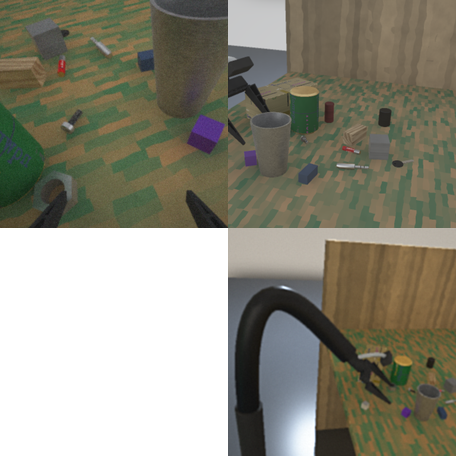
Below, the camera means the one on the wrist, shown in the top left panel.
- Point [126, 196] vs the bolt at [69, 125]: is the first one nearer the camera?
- yep
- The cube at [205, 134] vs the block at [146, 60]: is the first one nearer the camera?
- yep
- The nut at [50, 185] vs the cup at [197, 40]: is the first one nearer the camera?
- nope
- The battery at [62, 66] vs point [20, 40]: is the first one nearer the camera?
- yep
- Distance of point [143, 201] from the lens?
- about 15.3 centimetres
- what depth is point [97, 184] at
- about 16.8 centimetres
